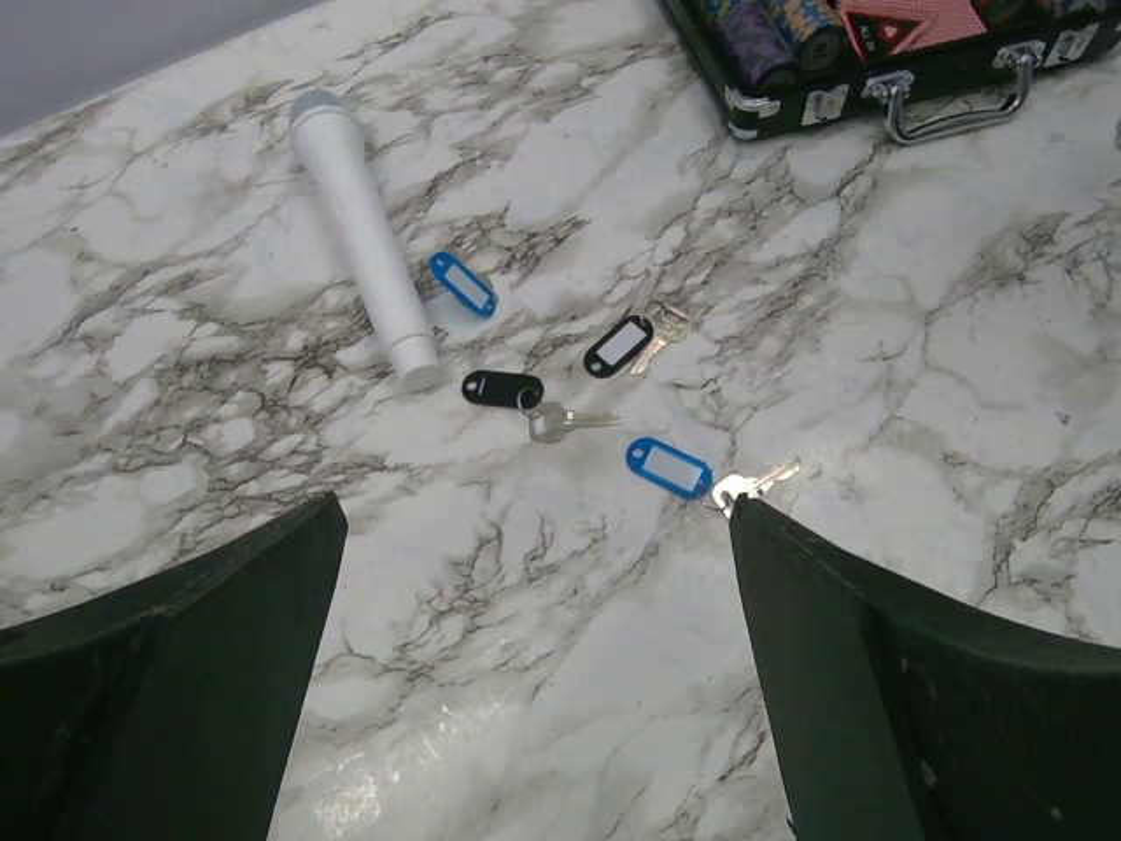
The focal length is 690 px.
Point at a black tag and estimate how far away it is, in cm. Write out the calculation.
Location: (633, 333)
Edges: (590, 373), (648, 320)
Size in the image = sqrt((648 - 590)**2 + (373 - 320)**2) = 79 px
Real size ~ 4.8 cm
Distance = focal length * real size / size in the image = 690 * 4.8 / 79 = 41.9 cm
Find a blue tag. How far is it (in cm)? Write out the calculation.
Location: (461, 281)
Edges: (434, 255), (493, 310)
Size in the image = sqrt((493 - 434)**2 + (310 - 255)**2) = 81 px
Real size ~ 4.8 cm
Distance = focal length * real size / size in the image = 690 * 4.8 / 81 = 40.9 cm
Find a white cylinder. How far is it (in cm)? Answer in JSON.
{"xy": [328, 141], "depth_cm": 44.2}
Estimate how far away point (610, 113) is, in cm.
49.7
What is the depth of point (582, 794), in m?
0.309
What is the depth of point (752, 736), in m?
0.315
